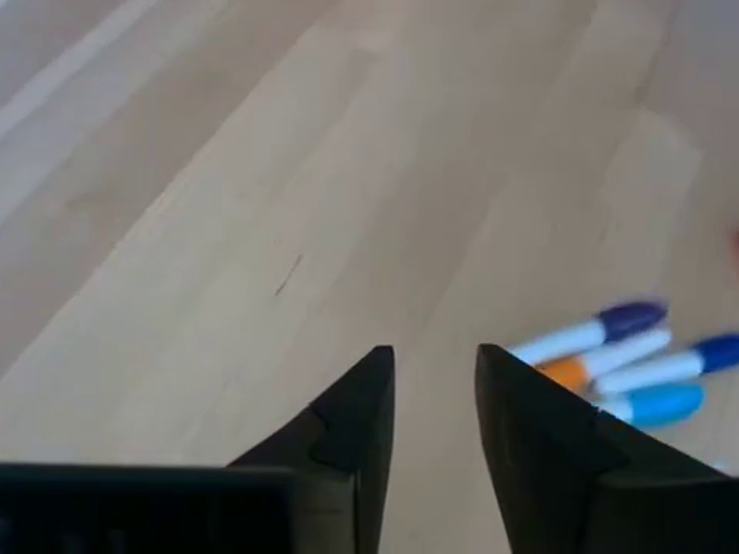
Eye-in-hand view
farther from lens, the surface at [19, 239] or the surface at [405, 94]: the surface at [405, 94]
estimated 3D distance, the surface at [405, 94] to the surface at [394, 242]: 0.094 m
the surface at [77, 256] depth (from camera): 0.222 m
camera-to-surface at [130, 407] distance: 0.201 m
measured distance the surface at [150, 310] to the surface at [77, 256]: 0.042 m
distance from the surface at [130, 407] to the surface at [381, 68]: 0.218 m
